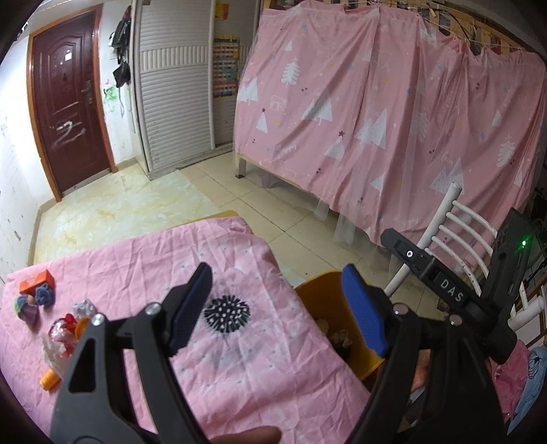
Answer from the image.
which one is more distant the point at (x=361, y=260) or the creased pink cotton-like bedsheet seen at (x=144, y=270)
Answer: The point at (x=361, y=260) is more distant.
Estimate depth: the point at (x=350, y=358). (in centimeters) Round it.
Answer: About 42 centimeters from the camera.
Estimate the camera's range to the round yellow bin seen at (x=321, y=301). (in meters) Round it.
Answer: About 0.46 meters from the camera.
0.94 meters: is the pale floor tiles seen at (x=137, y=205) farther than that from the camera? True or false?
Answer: true
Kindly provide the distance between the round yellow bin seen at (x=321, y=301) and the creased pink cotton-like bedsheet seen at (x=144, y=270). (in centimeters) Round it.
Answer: My estimate is 38 centimeters.
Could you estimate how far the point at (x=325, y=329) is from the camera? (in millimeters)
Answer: The point at (x=325, y=329) sits about 484 millimeters away.
